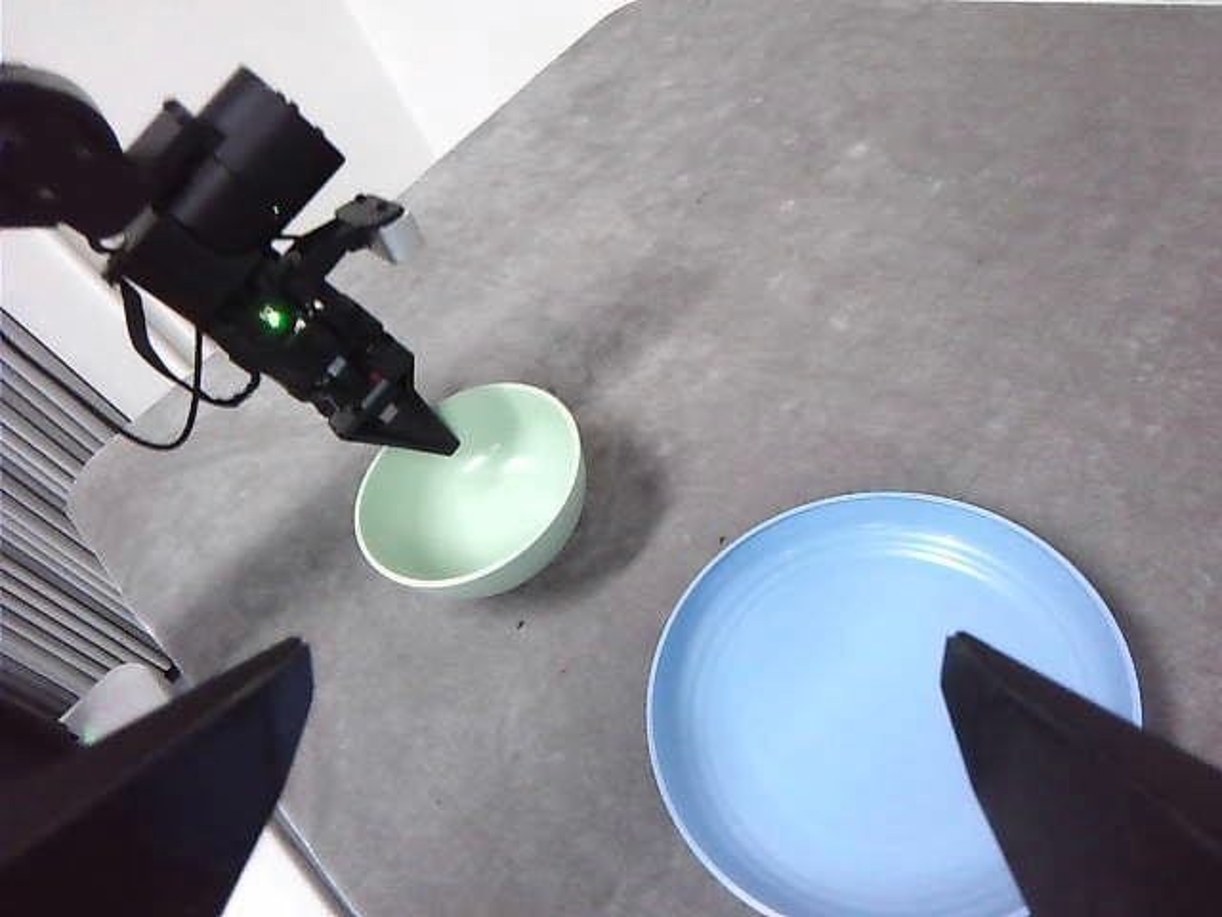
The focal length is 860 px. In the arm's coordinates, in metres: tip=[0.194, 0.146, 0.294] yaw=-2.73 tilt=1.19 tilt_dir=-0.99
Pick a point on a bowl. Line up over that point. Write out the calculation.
Bowl: at (464, 524)
Going straight down, the gripper lands: below the image
Gap right in the image: about -0.205 m
Gap up in the image: about 0.278 m
Image right, in the arm's axes = (cos(yaw), sin(yaw)) = (cos(-2.73), sin(-2.73)) = (-0.916, -0.400)
Image up, in the arm's axes = (-sin(yaw), cos(yaw)) = (0.400, -0.916)
Move = gap right * image right + gap up * image up = -0.205 * (-0.916, -0.400) + 0.278 * (0.400, -0.916) = (0.299, -0.173) m
Target = tip + move = (0.194, 0.146) + (0.299, -0.173) = (0.493, -0.027) m
Distance to move = sqrt(0.299^2 + (-0.173)^2) = 0.345 m
Lined up already (within 0.02 m)? 0.345 >= 0.02, so no
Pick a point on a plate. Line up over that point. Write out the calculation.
Plate: at (804, 753)
Going straight down, the gripper lands: below the image
Gap right in the image: about -0.020 m
Gap up in the image: about 0.108 m
Image right, in the arm's axes = (cos(yaw), sin(yaw)) = (cos(-2.73), sin(-2.73)) = (-0.916, -0.400)
Image up, in the arm's axes = (-sin(yaw), cos(yaw)) = (0.400, -0.916)
Move = gap right * image right + gap up * image up = -0.020 * (-0.916, -0.400) + 0.108 * (0.400, -0.916) = (0.062, -0.091) m
Target = tip + move = (0.194, 0.146) + (0.062, -0.091) = (0.256, 0.055) m
Distance to move = sqrt(0.062^2 + (-0.091)^2) = 0.110 m
Lined up already (within 0.02 m)? 0.110 >= 0.02, so no
